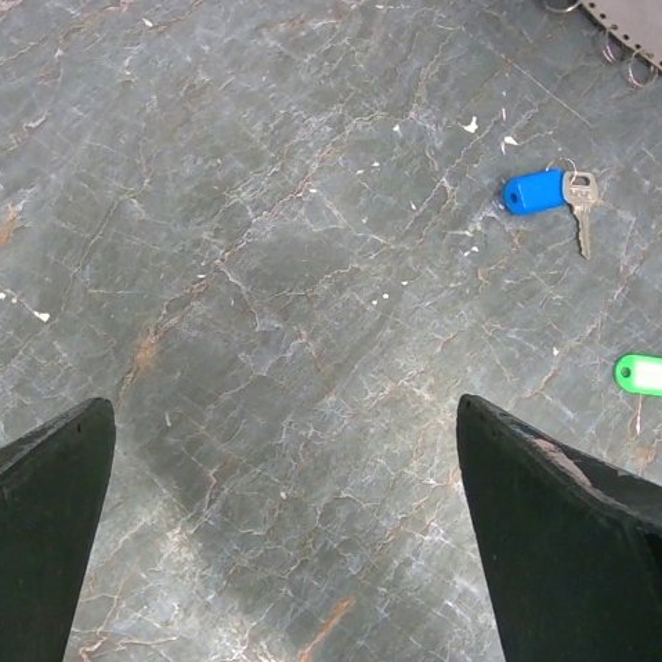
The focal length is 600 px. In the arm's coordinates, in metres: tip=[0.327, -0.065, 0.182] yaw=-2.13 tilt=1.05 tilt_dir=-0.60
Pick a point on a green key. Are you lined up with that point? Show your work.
Green key: at (653, 376)
Going straight down, the gripper lands at: (261, 422)
Offset right in the image ≈ 0.225 m
Offset up in the image ≈ 0.024 m
Image right, in the arm's axes = (cos(yaw), sin(yaw)) = (cos(-2.13), sin(-2.13)) = (-0.531, -0.848)
Image up, in the arm's axes = (-sin(yaw), cos(yaw)) = (0.848, -0.531)
Move = offset right * image right + offset up * image up = 0.225 * (-0.531, -0.848) + 0.024 * (0.848, -0.531) = (-0.099, -0.204) m
New position = tip + move = (0.327, -0.065) + (-0.099, -0.204) = (0.228, -0.269) m
Length of the move = sqrt((-0.099)^2 + (-0.204)^2) = 0.227 m
Lined up (within 0.02 m)? 0.227 >= 0.02, so no
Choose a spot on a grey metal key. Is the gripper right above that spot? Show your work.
Grey metal key: at (579, 185)
Going straight down, the gripper lands at: (261, 422)
Offset right in the image ≈ 0.189 m
Offset up in the image ≈ 0.137 m
Image right, in the arm's axes = (cos(yaw), sin(yaw)) = (cos(-2.13), sin(-2.13)) = (-0.531, -0.848)
Image up, in the arm's axes = (-sin(yaw), cos(yaw)) = (0.848, -0.531)
Move = offset right * image right + offset up * image up = 0.189 * (-0.531, -0.848) + 0.137 * (0.848, -0.531) = (0.016, -0.233) m
New position = tip + move = (0.327, -0.065) + (0.016, -0.233) = (0.343, -0.298) m
Length of the move = sqrt(0.016^2 + (-0.233)^2) = 0.234 m
Lined up (within 0.02 m)? 0.234 >= 0.02, so no
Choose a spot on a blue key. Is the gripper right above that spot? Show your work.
Blue key: at (535, 196)
Going straight down, the gripper lands at: (261, 422)
Offset right in the image ≈ 0.158 m
Offset up in the image ≈ 0.128 m
Image right, in the arm's axes = (cos(yaw), sin(yaw)) = (cos(-2.13), sin(-2.13)) = (-0.531, -0.848)
Image up, in the arm's axes = (-sin(yaw), cos(yaw)) = (0.848, -0.531)
Move = offset right * image right + offset up * image up = 0.158 * (-0.531, -0.848) + 0.128 * (0.848, -0.531) = (0.025, -0.202) m
New position = tip + move = (0.327, -0.065) + (0.025, -0.202) = (0.352, -0.267) m
Length of the move = sqrt(0.025^2 + (-0.202)^2) = 0.204 m
Lined up (within 0.02 m)? 0.204 >= 0.02, so no
